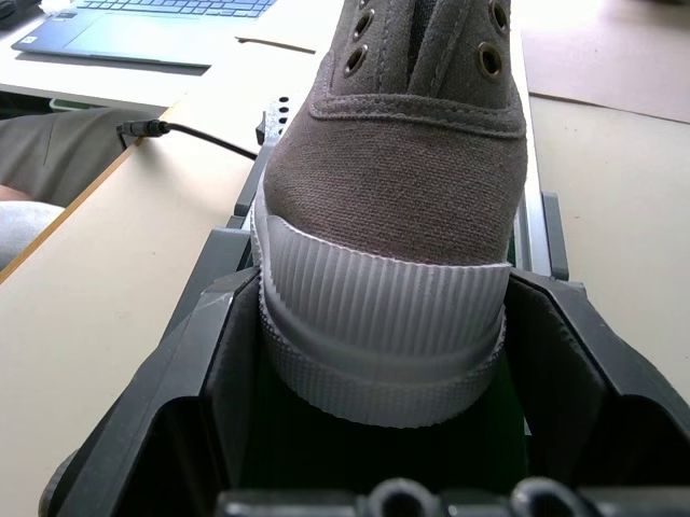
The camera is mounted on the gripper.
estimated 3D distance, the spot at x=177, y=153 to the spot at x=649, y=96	32cm
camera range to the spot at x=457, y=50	8cm
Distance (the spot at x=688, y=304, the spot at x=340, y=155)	19cm
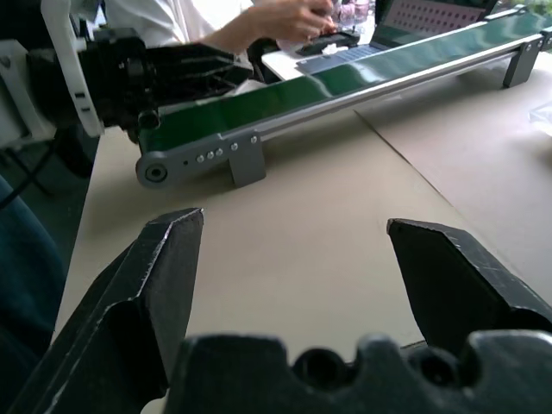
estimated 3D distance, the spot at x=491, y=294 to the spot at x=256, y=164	33cm
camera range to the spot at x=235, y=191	40cm
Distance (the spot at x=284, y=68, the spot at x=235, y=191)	48cm
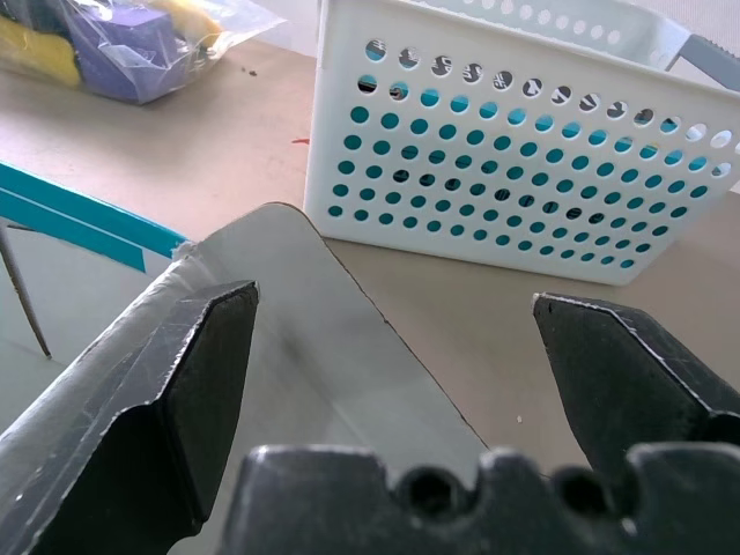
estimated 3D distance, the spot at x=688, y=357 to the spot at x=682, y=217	24cm
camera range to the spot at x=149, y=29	30cm
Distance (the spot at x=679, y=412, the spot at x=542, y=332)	4cm
